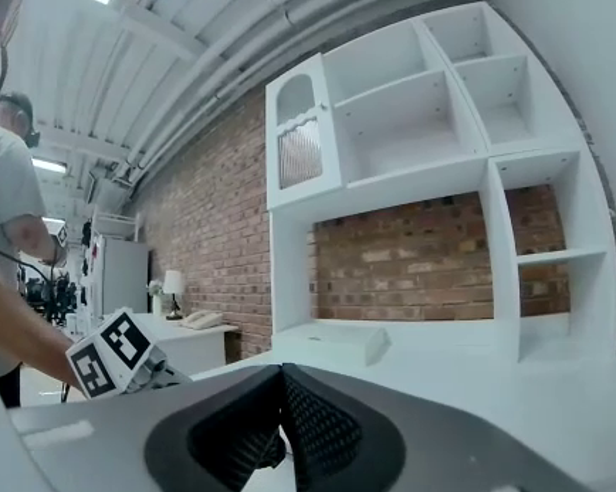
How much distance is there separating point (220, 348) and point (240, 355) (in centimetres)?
15.4

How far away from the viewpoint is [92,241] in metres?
1.800

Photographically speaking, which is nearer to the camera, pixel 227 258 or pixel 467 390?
pixel 467 390

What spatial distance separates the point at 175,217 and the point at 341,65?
187.7 centimetres

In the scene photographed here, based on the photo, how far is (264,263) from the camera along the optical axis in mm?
1179

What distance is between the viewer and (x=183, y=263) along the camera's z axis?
1.690m

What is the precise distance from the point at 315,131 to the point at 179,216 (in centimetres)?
167.7

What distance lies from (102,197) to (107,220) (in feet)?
4.759

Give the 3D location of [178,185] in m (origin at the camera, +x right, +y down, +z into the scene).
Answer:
(-1.312, -0.649, 1.945)

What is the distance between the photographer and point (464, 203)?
2.333ft

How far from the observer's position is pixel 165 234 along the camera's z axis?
198.2 cm

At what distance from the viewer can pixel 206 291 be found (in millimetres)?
1452

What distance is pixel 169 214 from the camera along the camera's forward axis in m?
1.972

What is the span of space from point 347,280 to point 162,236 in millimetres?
2059

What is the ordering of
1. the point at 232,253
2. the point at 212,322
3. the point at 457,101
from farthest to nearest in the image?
the point at 232,253
the point at 212,322
the point at 457,101

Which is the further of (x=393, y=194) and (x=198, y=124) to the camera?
(x=198, y=124)

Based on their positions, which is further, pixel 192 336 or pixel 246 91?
pixel 246 91

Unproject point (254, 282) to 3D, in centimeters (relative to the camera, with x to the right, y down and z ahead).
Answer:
(-30.6, 21.2, 119.8)

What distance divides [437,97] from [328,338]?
2.935 feet

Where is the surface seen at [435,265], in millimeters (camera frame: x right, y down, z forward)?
(471, 67, 745)

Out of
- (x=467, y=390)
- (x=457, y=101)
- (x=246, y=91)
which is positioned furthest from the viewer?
(x=246, y=91)

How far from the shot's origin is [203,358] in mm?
987

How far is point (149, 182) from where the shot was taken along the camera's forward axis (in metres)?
2.540
